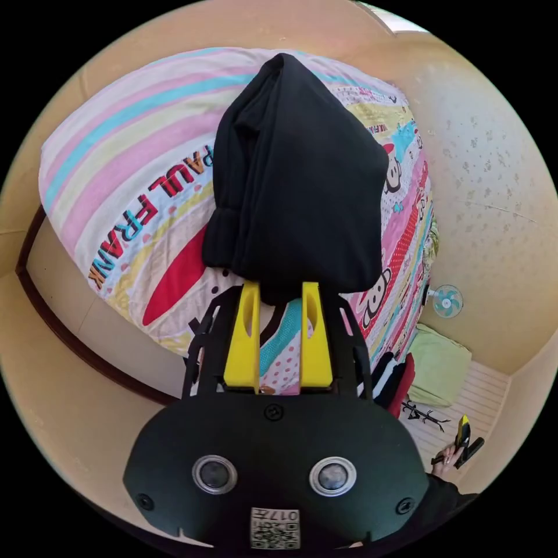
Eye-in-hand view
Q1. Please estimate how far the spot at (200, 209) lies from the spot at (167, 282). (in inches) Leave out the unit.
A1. 2.2

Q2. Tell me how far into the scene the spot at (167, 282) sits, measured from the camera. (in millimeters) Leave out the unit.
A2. 100

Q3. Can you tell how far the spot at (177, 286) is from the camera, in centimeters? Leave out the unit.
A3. 10.6

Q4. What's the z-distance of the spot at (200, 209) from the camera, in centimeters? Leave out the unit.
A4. 9.9

